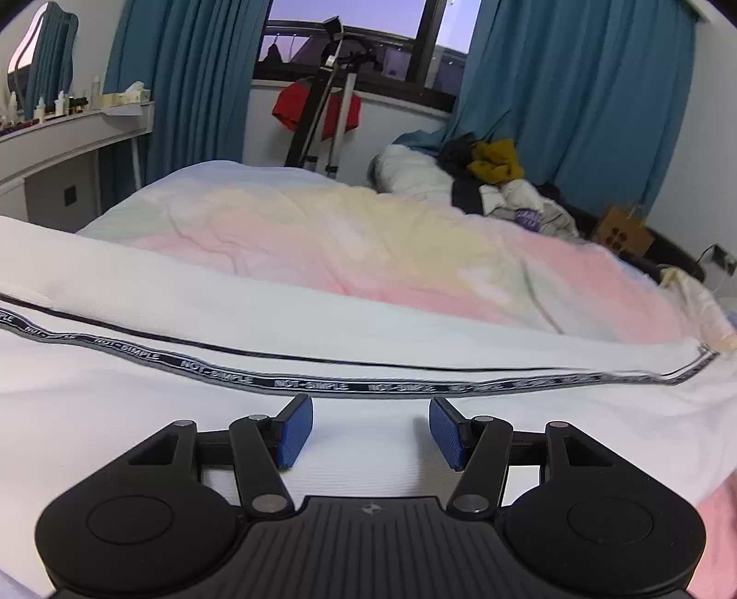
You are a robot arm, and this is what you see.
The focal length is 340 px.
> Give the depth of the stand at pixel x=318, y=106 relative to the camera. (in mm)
~797 mm
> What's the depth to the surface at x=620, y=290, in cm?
~57.4 cm
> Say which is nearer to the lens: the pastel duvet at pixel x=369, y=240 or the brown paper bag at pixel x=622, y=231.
the pastel duvet
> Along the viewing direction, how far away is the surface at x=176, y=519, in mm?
~53 mm
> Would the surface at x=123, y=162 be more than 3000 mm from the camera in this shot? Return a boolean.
false
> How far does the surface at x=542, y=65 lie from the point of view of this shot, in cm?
~116.4 cm
